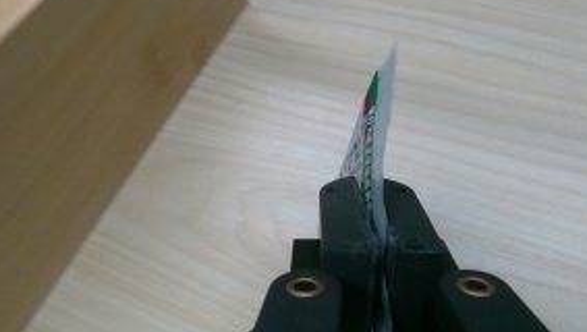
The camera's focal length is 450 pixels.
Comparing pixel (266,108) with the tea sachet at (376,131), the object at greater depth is pixel (266,108).
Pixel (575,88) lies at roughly 18 cm from the camera.
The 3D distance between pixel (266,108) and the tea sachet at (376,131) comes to 11 cm.
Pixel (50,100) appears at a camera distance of 14 cm.
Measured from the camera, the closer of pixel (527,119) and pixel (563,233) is pixel (563,233).
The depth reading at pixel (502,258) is 15 cm.
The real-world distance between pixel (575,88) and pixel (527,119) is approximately 3 cm.
